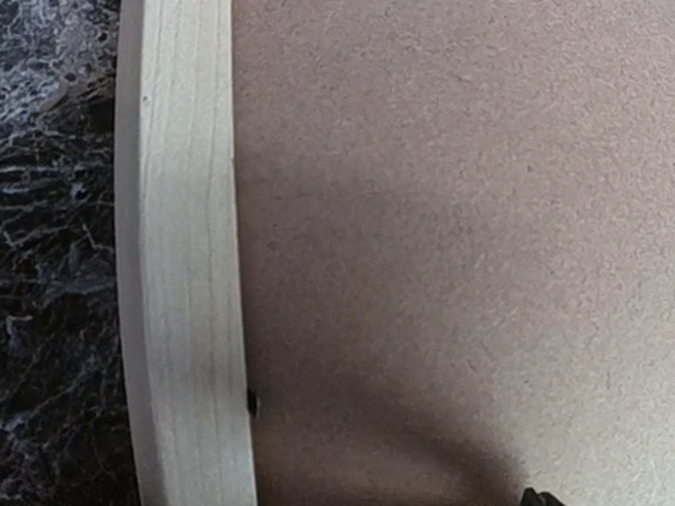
At what distance from the camera does the spot at pixel (578, 56) appear? Tell me briefly.
Answer: Close to 103 millimeters.
Please compute the straight-line distance between the spot at pixel (260, 230) and the spot at pixel (251, 107). Tell me briefly.
Answer: 25 millimeters or so.
Estimate depth: the spot at pixel (251, 107). Tell me briefly.
Answer: 99 millimeters from the camera.
What's the camera's distance to the spot at pixel (137, 457)? Tell me briefly.
Answer: 88 millimeters from the camera.
